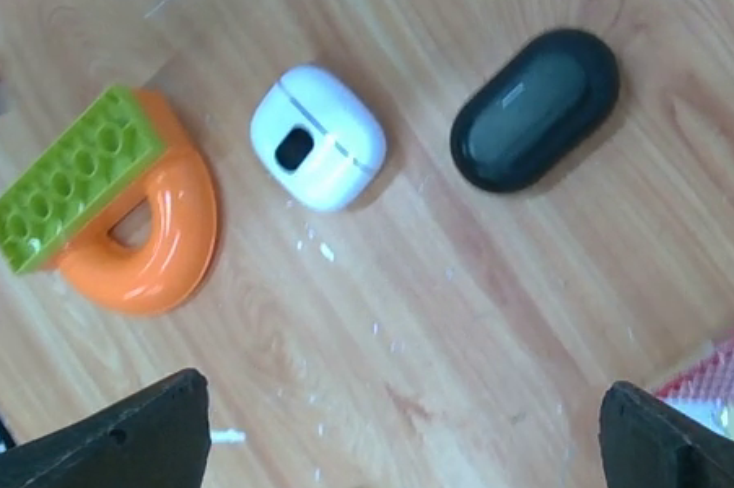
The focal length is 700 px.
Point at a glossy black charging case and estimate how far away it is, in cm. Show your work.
Pixel: (546, 103)
Edges: (465, 177), (605, 43)
Apparent span = sqrt((605 - 465)^2 + (177 - 43)^2) = 194 px
True span ≈ 6.6 cm
Distance = focal length * true span / apparent span = 700 * 6.6 / 194 = 23.8 cm
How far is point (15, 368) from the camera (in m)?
0.361
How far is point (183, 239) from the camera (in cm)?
30.3
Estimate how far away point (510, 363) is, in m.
0.282
